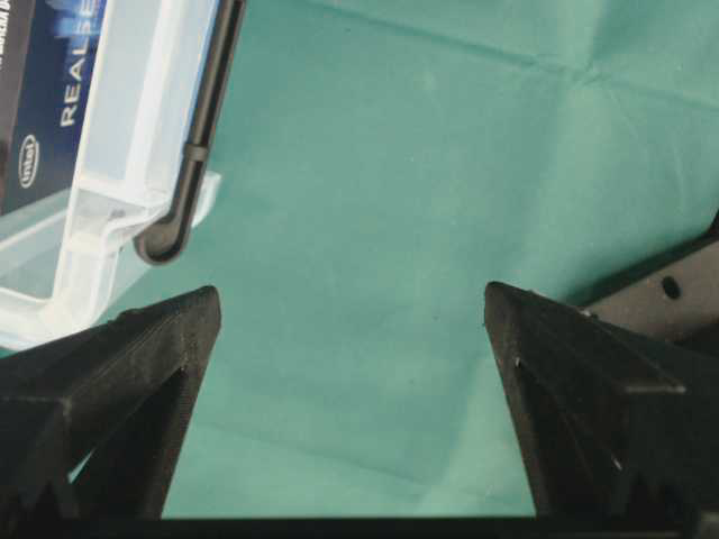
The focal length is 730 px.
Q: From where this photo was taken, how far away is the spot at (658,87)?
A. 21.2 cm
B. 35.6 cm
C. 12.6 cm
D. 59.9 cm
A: B
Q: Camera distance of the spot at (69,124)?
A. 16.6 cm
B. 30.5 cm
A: B
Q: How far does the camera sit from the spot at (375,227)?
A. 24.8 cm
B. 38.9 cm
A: B
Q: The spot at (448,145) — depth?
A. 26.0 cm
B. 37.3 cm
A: B
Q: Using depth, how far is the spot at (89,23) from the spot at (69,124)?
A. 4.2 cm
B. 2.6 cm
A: A
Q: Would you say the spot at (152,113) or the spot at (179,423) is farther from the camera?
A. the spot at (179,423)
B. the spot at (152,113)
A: B
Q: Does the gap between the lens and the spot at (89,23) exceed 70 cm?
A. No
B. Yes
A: A
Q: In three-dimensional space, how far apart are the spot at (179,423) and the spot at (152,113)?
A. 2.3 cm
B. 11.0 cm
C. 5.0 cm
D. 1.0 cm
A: B
